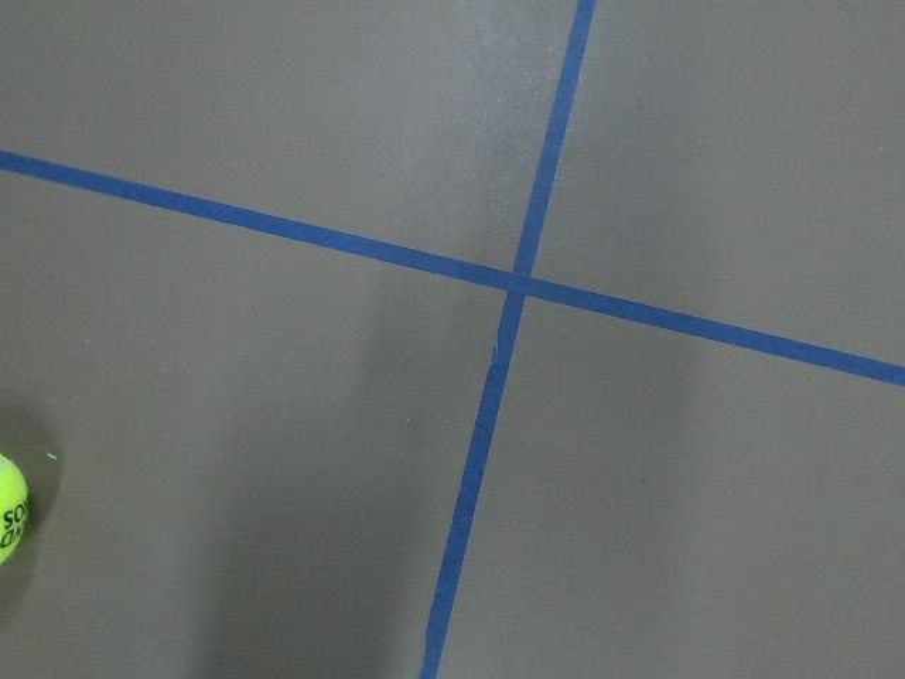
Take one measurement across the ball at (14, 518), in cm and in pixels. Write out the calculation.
Actual size: about 3.9 cm
Edges: (14, 464), (14, 550)
Apparent size = 550 - 464 = 86 px
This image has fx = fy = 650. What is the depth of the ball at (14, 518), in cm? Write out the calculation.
Depth = focal length * actual size / apparent size = 650 * 3.9 / 86 = 29.5 cm
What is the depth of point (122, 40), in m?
0.365
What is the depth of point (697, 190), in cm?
35.5
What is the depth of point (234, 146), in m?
0.356
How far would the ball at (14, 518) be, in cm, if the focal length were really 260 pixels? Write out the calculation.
Depth = focal length * actual size / apparent size = 260 * 3.9 / 86 = 11.8 cm
